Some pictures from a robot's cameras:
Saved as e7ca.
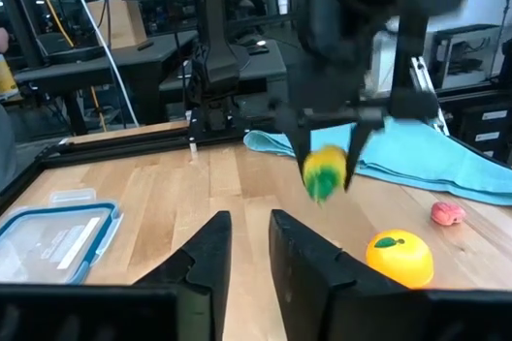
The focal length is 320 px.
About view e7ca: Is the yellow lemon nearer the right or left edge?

Right

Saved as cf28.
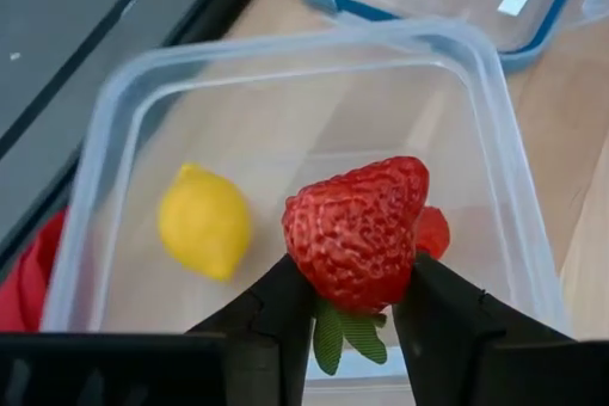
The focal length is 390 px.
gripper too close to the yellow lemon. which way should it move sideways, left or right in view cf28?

Right

